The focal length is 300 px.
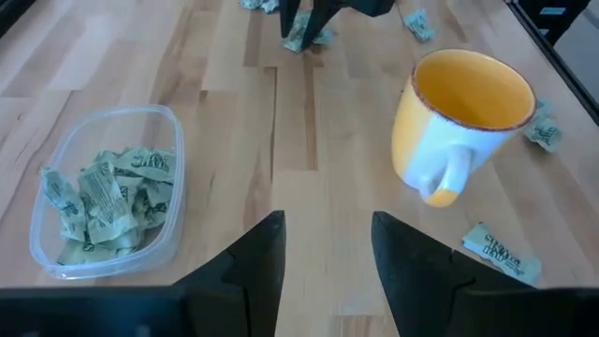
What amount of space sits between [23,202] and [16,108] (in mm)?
130

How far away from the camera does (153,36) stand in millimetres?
402

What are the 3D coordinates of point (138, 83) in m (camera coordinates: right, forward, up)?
(-0.191, 0.351, 0.102)

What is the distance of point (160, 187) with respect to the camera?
254 mm

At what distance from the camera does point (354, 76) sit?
37.0 centimetres

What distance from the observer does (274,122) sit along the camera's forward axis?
325mm

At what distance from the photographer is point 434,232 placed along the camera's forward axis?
0.260m

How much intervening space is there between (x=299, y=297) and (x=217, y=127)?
188 millimetres

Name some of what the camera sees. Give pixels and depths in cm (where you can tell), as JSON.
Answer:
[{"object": "clear tub", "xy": [107, 211]}, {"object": "orange cup", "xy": [464, 111], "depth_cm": 26.7}]

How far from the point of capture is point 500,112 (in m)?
0.234

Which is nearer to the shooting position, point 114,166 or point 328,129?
point 114,166

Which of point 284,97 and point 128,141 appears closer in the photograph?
point 128,141

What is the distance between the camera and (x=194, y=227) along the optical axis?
25.6 centimetres

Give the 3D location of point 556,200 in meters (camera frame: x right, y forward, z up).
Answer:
(0.239, 0.281, -0.028)

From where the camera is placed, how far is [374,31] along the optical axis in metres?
0.426

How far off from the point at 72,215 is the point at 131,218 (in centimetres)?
3.8

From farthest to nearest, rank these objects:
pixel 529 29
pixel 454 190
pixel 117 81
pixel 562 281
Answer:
1. pixel 529 29
2. pixel 117 81
3. pixel 562 281
4. pixel 454 190

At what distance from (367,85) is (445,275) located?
32.8 cm
